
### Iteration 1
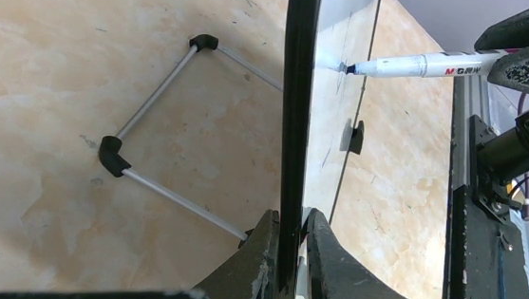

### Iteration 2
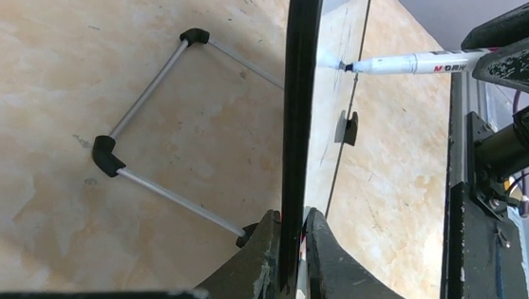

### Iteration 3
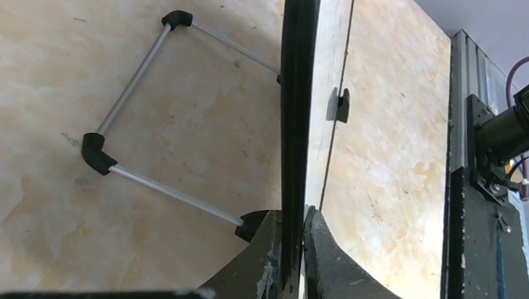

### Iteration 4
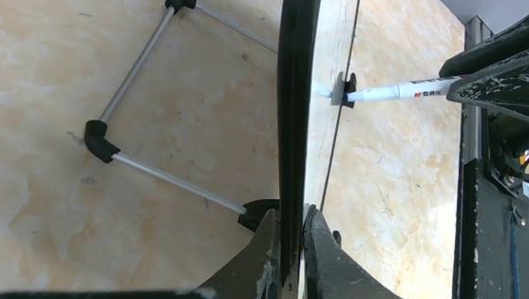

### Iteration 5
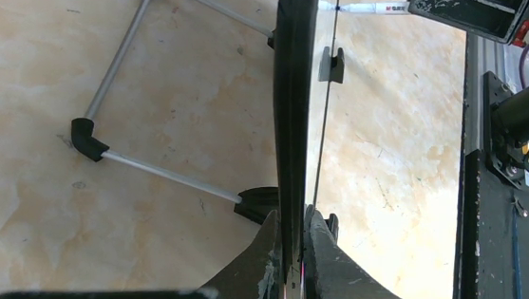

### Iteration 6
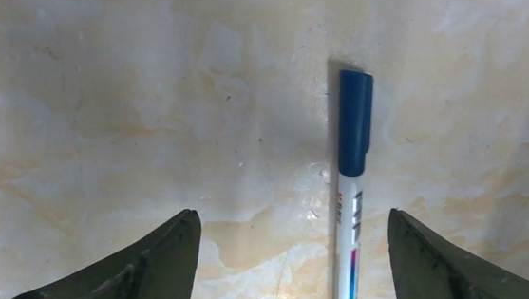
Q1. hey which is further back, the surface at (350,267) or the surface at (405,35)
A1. the surface at (350,267)

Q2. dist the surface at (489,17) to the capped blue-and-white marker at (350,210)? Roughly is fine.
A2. 9 cm

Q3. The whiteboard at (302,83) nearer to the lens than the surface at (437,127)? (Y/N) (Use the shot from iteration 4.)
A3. Y

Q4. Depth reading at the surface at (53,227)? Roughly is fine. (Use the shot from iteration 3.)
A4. 21 cm

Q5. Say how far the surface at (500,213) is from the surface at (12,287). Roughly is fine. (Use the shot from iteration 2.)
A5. 53 cm

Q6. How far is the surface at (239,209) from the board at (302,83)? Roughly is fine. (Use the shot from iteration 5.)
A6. 19 cm

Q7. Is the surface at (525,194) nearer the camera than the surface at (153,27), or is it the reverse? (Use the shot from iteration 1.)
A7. the surface at (153,27)

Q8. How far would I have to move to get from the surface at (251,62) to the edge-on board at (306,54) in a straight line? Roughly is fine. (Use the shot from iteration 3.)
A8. 28 cm

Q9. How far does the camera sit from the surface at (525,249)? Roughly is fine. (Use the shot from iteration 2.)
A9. 51 cm

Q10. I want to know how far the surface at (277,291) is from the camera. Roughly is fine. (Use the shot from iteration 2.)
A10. 12 cm

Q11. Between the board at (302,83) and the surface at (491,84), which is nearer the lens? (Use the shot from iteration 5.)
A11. the board at (302,83)

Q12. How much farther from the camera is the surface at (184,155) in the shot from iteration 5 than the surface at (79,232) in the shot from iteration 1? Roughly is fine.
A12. 5 cm

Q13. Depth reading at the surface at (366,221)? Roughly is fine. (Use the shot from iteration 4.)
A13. 33 cm

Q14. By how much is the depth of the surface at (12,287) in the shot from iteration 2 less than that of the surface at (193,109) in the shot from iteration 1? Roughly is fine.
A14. 12 cm

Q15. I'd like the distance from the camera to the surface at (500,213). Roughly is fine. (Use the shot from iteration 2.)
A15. 50 cm

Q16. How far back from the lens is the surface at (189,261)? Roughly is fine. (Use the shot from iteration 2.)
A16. 24 cm

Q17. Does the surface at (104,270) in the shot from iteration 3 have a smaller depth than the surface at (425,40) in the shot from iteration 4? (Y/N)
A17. Y

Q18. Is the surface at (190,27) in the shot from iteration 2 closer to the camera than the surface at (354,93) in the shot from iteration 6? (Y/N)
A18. N

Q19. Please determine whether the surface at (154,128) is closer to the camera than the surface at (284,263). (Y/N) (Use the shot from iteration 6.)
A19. Y

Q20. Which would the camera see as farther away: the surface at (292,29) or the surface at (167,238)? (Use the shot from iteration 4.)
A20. the surface at (167,238)

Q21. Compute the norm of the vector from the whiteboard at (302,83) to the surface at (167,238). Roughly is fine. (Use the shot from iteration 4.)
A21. 17 cm

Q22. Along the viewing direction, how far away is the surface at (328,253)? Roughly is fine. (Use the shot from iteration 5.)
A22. 10 cm

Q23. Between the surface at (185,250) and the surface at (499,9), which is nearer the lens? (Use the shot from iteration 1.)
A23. the surface at (185,250)

